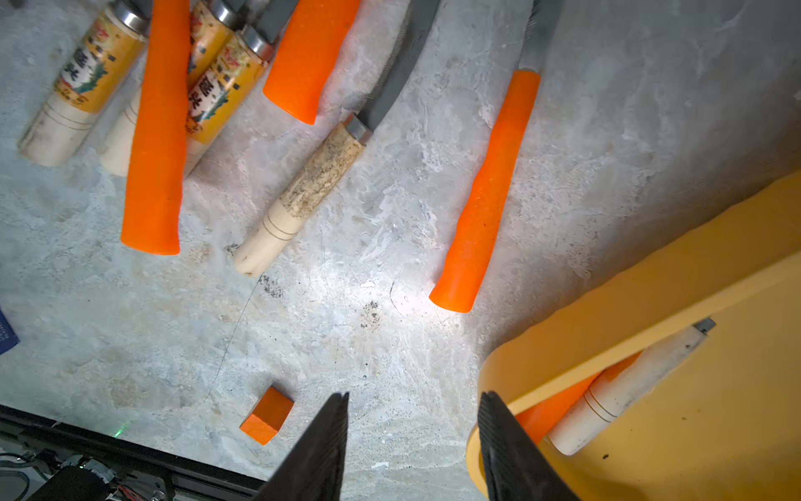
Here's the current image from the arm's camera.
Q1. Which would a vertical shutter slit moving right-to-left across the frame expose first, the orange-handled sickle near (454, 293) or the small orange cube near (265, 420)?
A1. the orange-handled sickle

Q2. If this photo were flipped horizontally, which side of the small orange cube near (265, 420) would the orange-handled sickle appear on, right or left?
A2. left

